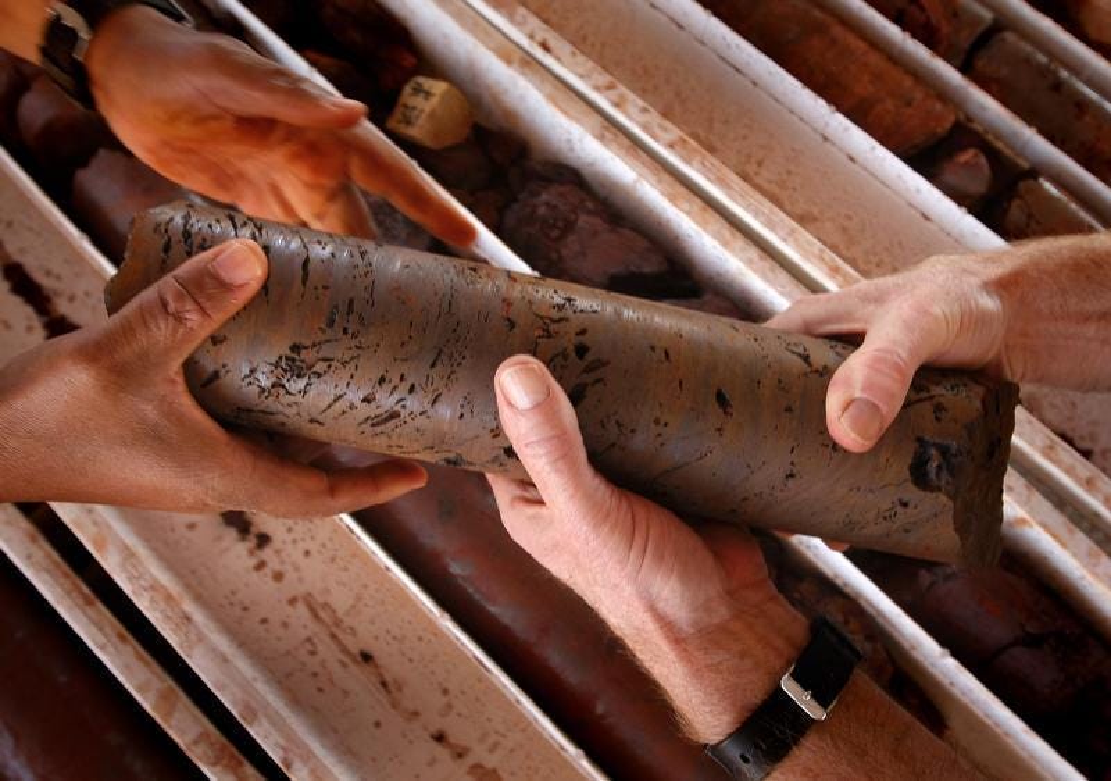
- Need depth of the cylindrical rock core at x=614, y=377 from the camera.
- ~13.7 inches
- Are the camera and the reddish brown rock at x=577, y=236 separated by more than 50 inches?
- no
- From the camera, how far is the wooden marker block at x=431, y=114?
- ~21.9 inches
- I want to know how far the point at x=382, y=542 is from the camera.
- ~20.2 inches
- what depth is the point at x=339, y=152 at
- ~19.0 inches
